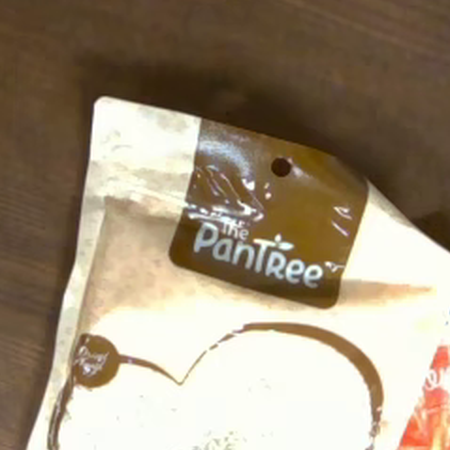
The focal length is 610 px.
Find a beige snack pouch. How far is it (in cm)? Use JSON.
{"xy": [260, 289], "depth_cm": 24.6}
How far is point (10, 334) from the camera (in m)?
0.272
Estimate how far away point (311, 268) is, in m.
0.245
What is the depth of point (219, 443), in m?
0.255
